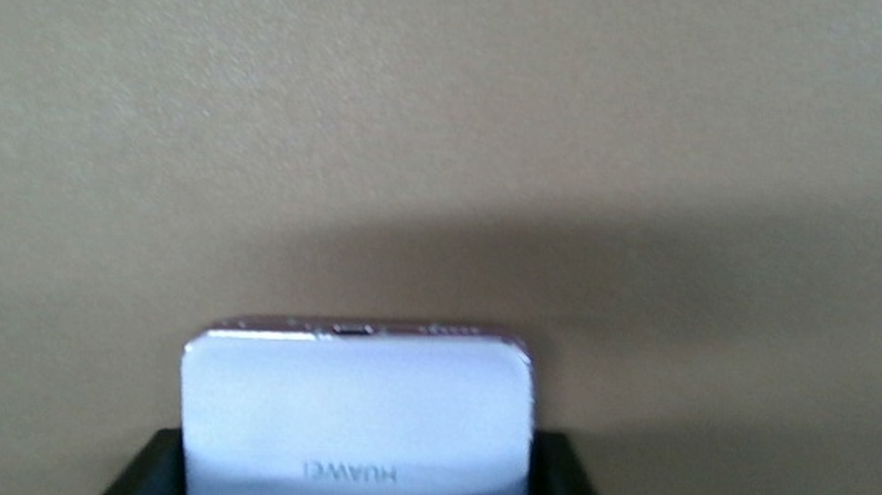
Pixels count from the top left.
The distance separating the phone located at (x=358, y=477) from the fingertips is 3.1 centimeters.
